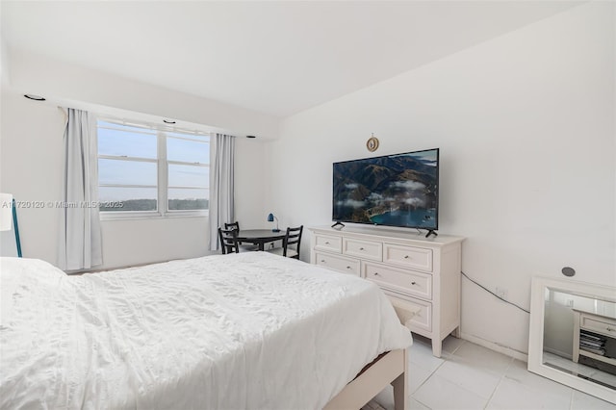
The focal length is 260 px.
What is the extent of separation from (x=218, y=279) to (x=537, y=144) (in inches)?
103

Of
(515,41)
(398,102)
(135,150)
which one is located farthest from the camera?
(135,150)

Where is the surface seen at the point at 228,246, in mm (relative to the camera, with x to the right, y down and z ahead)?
(-1065, 562, 3463)

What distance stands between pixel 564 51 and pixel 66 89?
4.56 meters

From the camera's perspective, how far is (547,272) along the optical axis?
201 cm

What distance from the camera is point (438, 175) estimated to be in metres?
2.34

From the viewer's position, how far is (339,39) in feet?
7.43

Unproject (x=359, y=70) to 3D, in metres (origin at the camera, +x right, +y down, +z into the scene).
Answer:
(0.56, -1.47, 2.82)

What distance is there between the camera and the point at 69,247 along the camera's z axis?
122 inches

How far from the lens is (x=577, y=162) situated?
189 cm

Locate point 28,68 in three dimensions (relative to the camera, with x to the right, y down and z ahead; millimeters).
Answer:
(-2759, -1344, 2547)

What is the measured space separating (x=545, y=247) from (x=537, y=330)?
0.63 m

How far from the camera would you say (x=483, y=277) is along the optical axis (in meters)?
2.32

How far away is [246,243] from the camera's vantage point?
3672 mm

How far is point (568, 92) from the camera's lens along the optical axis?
1930mm

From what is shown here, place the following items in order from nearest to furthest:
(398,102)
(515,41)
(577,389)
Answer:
(577,389) → (515,41) → (398,102)

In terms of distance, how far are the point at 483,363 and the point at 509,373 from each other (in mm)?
169

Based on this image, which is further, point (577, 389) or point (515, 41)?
point (515, 41)

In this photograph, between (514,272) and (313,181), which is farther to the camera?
(313,181)

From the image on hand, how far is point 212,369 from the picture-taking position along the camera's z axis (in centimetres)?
83

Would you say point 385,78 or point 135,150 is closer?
point 385,78

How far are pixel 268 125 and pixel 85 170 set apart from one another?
2.59m

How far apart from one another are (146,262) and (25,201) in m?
1.45
